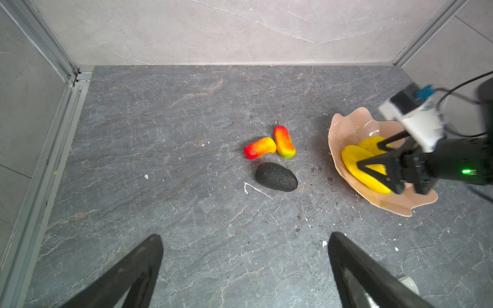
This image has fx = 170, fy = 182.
Operator: What would a ruler say the black-brown oval fruit @ (274, 176) is, lengthwise? [inches]
Robot: Around 3.5 in.
Operator: Which is the far one, the fruit bowl @ (355, 127) or the round yellow fruit @ (353, 153)?
Robot: The fruit bowl.
